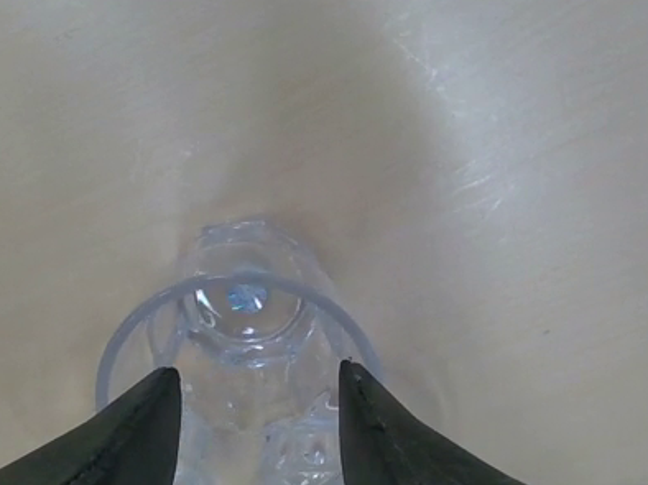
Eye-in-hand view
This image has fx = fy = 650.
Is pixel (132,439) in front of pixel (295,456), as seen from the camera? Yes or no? Yes
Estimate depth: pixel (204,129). 7.5 in
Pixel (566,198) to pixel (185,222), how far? 4.5 in
